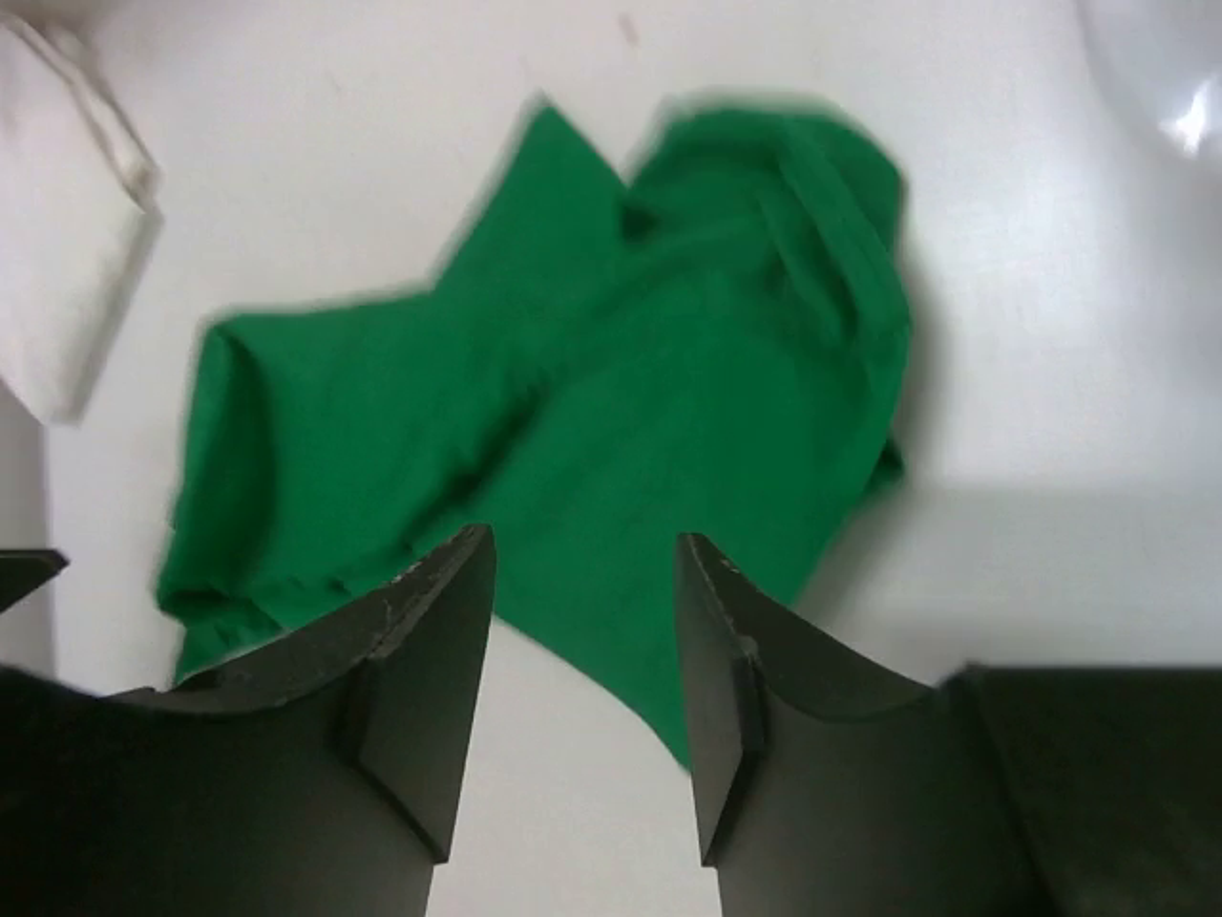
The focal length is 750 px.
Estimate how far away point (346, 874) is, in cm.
7.2
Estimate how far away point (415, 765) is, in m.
0.085
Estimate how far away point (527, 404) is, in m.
0.335
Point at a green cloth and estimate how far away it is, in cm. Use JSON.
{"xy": [642, 362], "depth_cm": 29.7}
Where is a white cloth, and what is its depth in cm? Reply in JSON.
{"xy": [79, 176], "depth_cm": 59.1}
